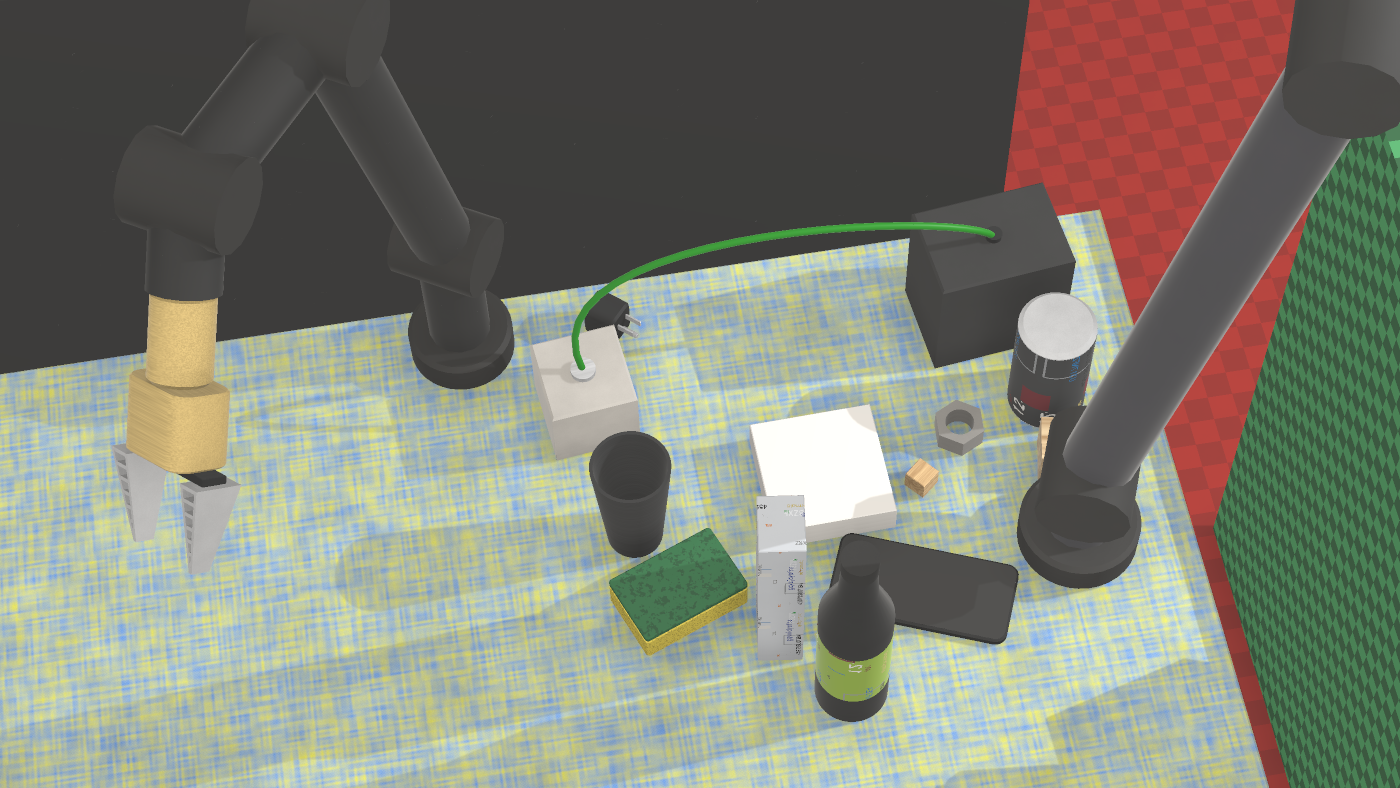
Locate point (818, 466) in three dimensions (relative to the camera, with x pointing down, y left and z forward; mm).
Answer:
(61, -100, 2361)

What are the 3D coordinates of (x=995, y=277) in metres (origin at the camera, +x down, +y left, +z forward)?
(-0.097, -0.247, 2.345)

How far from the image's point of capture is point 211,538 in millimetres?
1920

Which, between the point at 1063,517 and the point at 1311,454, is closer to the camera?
the point at 1063,517

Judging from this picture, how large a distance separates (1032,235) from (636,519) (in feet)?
1.364

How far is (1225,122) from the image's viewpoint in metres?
3.438

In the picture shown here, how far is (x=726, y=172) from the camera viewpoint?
2.905 metres

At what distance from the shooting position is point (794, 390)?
2.435 metres

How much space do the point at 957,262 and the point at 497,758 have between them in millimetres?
562

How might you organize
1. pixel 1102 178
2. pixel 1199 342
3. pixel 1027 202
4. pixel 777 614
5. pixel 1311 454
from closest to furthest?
pixel 1199 342 → pixel 777 614 → pixel 1027 202 → pixel 1311 454 → pixel 1102 178

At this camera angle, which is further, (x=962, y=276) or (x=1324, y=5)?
(x=962, y=276)

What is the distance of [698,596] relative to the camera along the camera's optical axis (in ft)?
7.537

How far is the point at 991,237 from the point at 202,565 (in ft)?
2.524

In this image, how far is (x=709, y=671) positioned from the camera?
2300mm

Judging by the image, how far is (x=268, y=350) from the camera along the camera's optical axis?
97.03 inches

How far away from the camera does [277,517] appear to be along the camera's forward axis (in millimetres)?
2380

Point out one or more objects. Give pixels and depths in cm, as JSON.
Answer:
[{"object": "bottle", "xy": [854, 638], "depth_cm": 215.0}, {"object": "sponge", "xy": [678, 591], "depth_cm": 230.0}]

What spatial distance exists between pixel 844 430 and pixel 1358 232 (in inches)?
19.65
